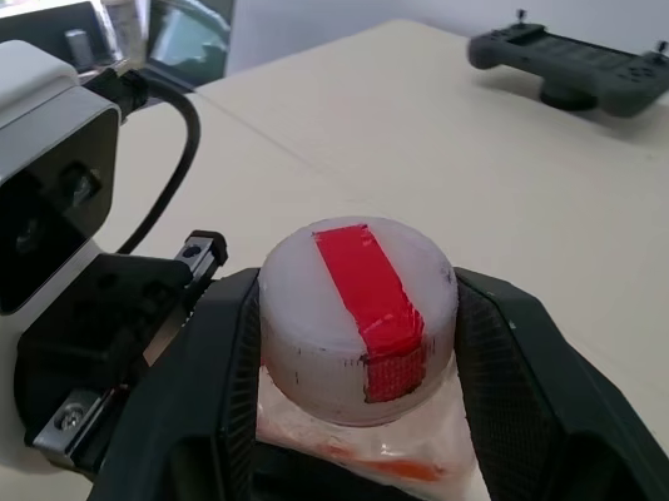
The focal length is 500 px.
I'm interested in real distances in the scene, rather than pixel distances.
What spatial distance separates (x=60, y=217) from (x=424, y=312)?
86mm

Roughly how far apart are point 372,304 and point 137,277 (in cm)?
8.2

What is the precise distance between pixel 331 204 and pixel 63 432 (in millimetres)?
339

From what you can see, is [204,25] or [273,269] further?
[204,25]

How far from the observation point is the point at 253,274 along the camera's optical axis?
92 millimetres

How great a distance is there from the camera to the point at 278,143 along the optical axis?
522 millimetres

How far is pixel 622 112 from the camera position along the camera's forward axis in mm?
461

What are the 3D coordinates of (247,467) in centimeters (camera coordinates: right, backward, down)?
(-1.2, -6.7, 3.0)

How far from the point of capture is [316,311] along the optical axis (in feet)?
0.27

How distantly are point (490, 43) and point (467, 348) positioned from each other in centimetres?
55.7

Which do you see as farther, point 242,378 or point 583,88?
point 583,88

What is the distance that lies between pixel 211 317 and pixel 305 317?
0.02 meters

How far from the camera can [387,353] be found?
7.9 centimetres

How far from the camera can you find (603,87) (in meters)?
0.47

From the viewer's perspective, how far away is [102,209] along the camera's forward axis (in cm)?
12.8

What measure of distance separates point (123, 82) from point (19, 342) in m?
0.07

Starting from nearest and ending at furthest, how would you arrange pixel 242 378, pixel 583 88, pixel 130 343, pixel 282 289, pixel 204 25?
1. pixel 242 378
2. pixel 282 289
3. pixel 130 343
4. pixel 583 88
5. pixel 204 25

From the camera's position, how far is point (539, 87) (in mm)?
588

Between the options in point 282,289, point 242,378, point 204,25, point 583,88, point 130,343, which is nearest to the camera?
point 242,378

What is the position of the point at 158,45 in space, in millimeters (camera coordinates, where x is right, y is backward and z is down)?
(-367, -997, -429)

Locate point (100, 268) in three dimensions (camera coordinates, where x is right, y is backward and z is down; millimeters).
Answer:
(-67, -138, 5)

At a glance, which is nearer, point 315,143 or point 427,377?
point 427,377

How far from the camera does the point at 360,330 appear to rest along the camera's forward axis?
8.0cm
